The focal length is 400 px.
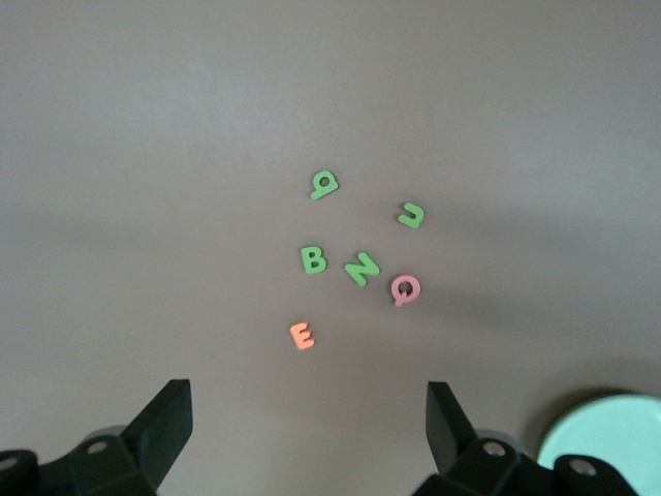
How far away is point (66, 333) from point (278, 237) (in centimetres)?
30.5

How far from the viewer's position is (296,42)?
0.419 m

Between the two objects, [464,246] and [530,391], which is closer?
[464,246]

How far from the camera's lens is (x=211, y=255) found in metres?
0.475

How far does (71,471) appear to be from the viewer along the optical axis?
0.322 ft

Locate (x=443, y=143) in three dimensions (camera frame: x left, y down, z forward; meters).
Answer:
(-0.119, -0.119, 0.435)

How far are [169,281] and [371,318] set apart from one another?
9.77 inches

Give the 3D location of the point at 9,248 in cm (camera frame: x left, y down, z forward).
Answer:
(39.6, -0.5, 48.4)

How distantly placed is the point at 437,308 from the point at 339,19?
336mm

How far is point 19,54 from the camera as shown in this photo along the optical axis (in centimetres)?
43.4

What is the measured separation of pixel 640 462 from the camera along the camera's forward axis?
19.80 inches

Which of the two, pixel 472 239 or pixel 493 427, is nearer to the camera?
pixel 472 239

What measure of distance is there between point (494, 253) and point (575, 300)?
11.4 cm

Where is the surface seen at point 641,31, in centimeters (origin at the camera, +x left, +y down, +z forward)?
(-31.1, -22.3, 40.2)

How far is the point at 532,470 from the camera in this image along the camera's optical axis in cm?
10.3

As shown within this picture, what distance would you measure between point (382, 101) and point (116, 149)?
30.4 centimetres

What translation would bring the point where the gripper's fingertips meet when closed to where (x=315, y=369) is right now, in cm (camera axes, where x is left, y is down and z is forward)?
(1.3, 8.4, 33.7)

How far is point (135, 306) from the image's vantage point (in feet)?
1.621

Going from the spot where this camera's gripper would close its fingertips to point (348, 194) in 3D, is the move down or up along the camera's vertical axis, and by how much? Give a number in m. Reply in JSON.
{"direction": "up", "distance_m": 0.127}

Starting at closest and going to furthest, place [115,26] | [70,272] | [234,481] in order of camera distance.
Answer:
1. [115,26]
2. [70,272]
3. [234,481]

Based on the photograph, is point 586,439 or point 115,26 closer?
point 115,26

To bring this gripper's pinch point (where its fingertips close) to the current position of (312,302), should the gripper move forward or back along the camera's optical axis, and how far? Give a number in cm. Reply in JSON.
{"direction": "forward", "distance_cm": 31.8}

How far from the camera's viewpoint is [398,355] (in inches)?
19.38

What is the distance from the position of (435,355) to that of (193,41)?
450mm

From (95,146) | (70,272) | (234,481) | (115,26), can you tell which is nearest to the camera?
(115,26)

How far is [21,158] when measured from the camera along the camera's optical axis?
46.0 centimetres

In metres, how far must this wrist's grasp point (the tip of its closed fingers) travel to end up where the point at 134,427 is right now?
0.069
